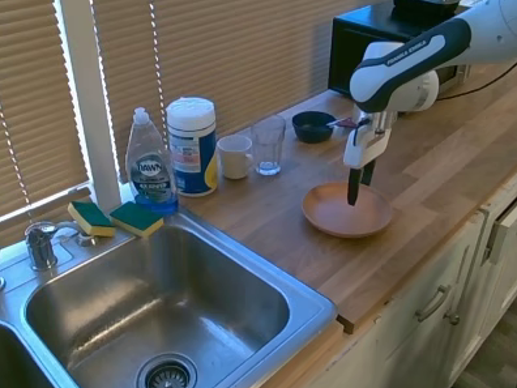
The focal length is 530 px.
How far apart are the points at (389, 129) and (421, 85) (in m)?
0.227
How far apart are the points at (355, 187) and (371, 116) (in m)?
0.154
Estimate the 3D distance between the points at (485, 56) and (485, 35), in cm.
3.6
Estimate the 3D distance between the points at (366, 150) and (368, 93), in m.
0.172
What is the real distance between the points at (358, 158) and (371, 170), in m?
0.152
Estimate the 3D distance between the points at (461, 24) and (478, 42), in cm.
3.9
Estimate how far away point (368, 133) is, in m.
1.074
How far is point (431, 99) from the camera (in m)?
1.003
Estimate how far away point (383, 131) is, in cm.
111.6
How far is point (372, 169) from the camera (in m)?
1.194
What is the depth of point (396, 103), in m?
0.971
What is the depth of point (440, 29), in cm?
83.8
